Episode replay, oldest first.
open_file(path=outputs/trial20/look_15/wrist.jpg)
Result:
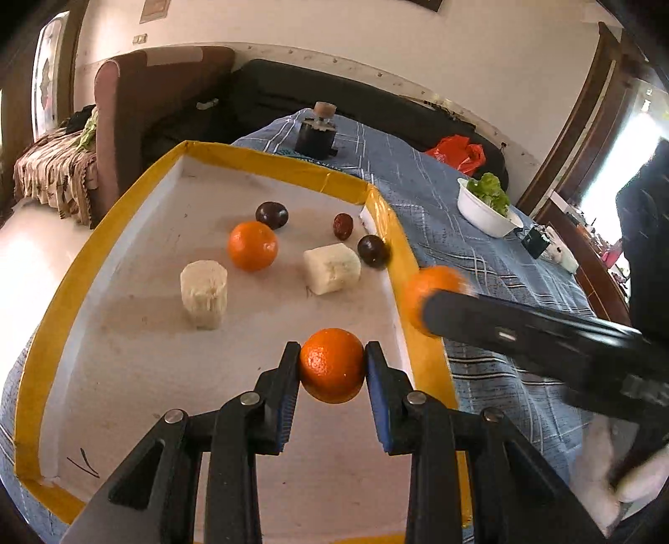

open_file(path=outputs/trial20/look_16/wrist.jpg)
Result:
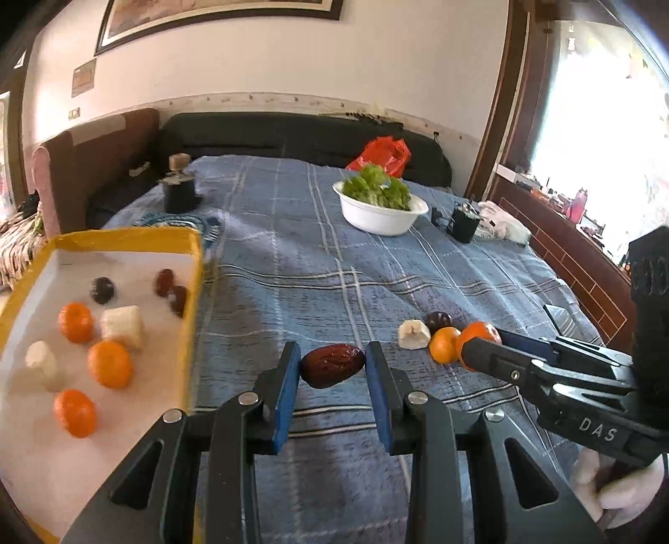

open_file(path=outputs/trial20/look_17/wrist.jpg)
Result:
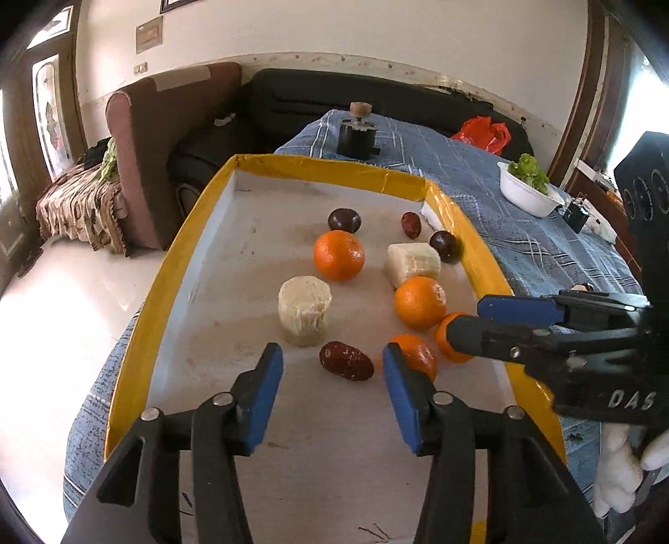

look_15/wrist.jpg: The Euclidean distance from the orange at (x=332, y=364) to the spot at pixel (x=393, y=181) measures 38 centimeters.
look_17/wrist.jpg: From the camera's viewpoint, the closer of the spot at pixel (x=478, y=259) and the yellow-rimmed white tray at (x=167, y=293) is the yellow-rimmed white tray at (x=167, y=293).
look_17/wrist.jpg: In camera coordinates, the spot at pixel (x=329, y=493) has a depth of 10 centimeters.
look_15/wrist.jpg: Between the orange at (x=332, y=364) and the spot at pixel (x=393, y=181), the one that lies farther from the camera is the spot at pixel (x=393, y=181).
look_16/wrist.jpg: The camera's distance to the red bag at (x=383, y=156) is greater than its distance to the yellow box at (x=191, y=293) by 83 centimeters.
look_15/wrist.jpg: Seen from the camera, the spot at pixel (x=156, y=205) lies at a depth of 19 centimeters.
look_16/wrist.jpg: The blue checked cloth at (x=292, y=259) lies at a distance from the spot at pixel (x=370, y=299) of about 10 centimeters.
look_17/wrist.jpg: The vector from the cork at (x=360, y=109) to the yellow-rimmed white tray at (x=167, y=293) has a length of 37 centimeters.
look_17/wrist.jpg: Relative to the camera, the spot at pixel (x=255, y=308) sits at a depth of 16 centimeters.
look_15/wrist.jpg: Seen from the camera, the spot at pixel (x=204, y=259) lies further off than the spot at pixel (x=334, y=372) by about 8 centimeters.
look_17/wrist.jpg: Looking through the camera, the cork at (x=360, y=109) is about 33 centimeters away.
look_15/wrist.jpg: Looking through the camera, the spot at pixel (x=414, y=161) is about 53 centimeters away.
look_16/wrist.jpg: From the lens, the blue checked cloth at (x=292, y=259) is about 29 centimeters away.
